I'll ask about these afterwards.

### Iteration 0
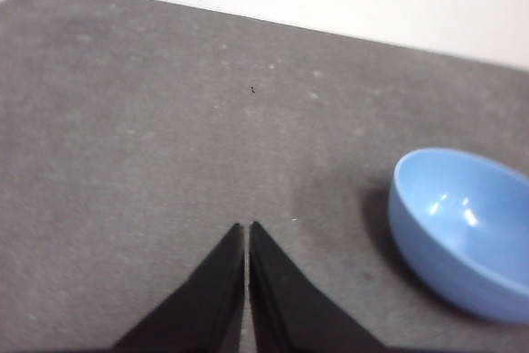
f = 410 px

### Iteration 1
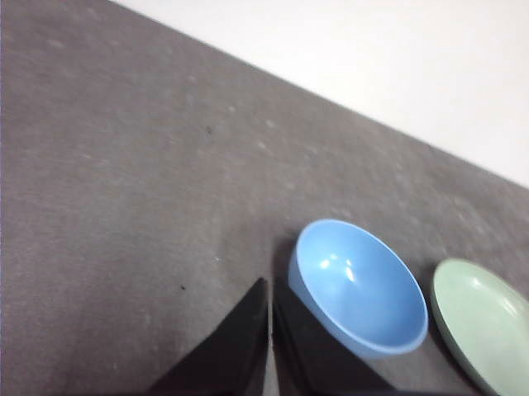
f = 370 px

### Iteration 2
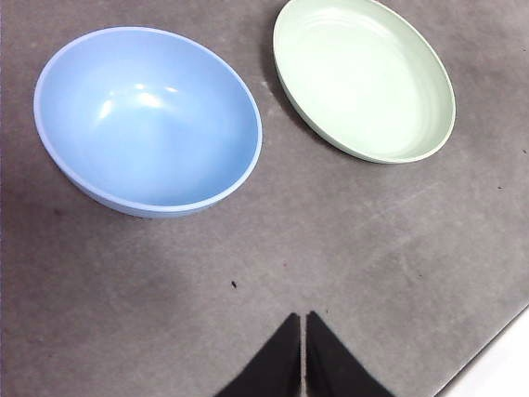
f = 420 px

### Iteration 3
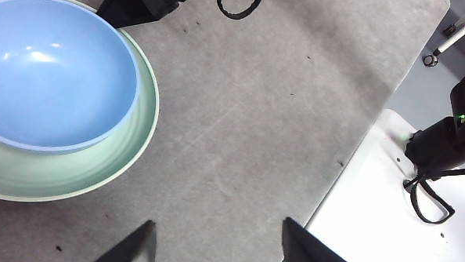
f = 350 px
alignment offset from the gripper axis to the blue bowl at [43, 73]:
14.8 centimeters to the left and 2.2 centimeters up
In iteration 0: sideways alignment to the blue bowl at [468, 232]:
17.0 centimeters to the right
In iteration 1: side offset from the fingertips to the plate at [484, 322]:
26.0 centimeters to the right
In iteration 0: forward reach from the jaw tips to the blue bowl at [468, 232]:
16.8 centimeters
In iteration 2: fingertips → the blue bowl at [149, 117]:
24.9 centimeters
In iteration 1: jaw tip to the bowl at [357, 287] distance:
28.2 centimeters
